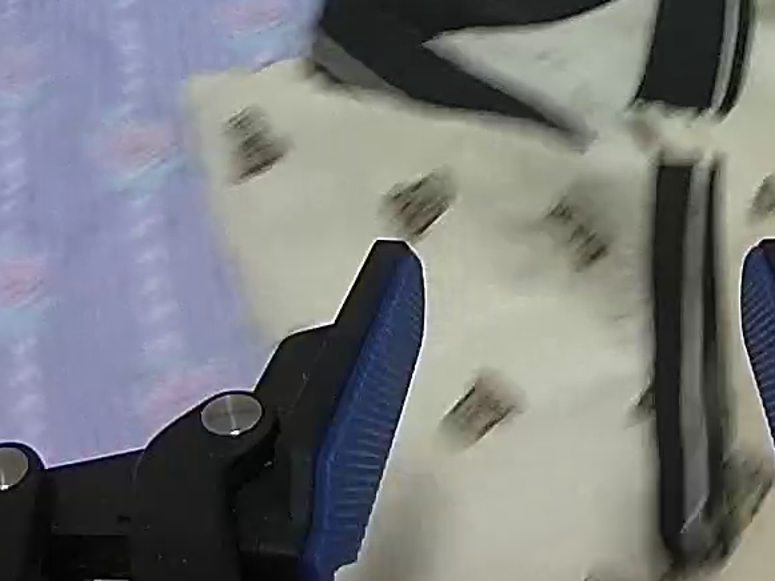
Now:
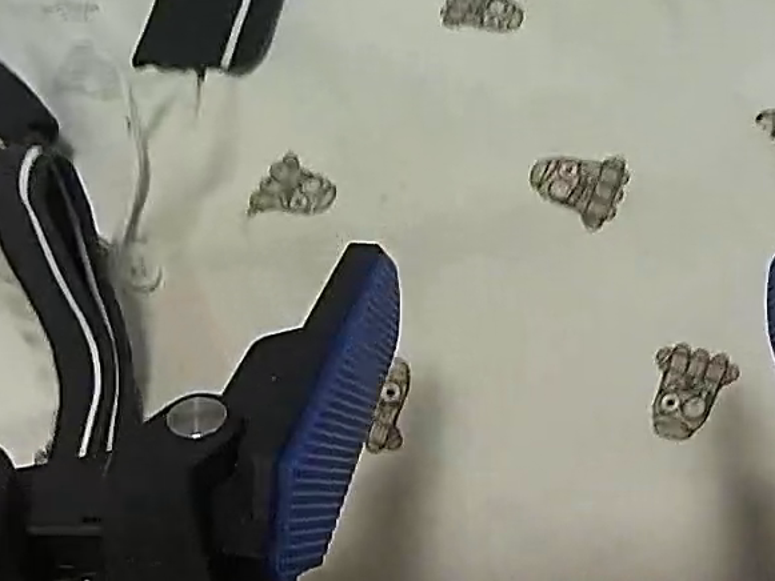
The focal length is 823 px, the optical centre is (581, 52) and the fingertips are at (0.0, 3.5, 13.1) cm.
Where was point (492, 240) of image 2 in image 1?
out of view
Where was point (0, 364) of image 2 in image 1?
[582, 339]
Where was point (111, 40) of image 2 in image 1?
[603, 85]
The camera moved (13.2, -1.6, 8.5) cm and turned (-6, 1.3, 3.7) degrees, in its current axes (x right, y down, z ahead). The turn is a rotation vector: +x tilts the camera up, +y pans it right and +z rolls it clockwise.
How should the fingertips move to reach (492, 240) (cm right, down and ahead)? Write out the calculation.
Same point in image 1: out of view, so can't triangulate
Estimated depth ≈ 18.4 cm
Right of the camera = (x - centre x) * depth / focal length = (492 - 581) * 18.4 / 823 = -2.0 cm
Down from the camera = (y - centre y) * depth / focal length = (240 - 52) * 18.4 / 823 = 4.2 cm
From the fingertips = (right, down, depth) - fingertips = (-2.0, 4.2, 18.4) - (0.0, 3.5, 13.1) = (-2.0, 0.7, 5.3) cm
Between the fingers? no
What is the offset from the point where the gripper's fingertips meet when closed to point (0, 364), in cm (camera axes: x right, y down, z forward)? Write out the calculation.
Same point in image 1: (582, 339)
Lens distortion: too large to triangulate
Estimated depth ≈ 14.3 cm
Right of the camera ≈ -13.2 cm
Down from the camera ≈ 7.1 cm
From the fingertips = (right, down, depth) - fingertips = (-13.2, 7.1, 14.3) - (0.0, 3.5, 13.1) = (-13.2, 3.6, 1.2) cm
Between the fingers? no
